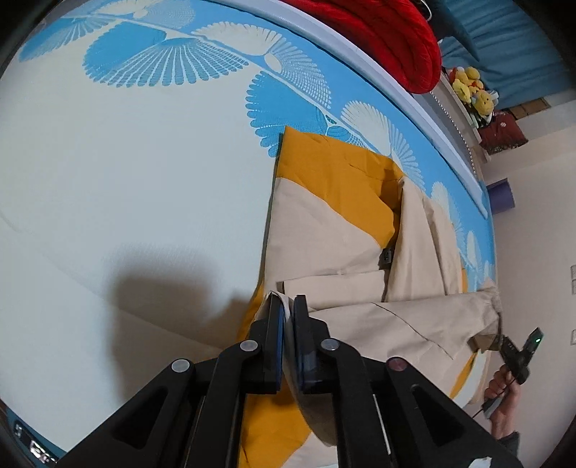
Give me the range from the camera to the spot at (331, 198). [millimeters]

223 mm

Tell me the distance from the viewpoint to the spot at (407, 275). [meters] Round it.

0.24 m

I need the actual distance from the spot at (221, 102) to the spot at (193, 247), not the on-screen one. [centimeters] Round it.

17 cm

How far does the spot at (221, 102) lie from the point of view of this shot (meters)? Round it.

0.21 m

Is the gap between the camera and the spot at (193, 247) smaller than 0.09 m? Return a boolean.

false

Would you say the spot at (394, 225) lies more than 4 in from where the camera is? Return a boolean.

true

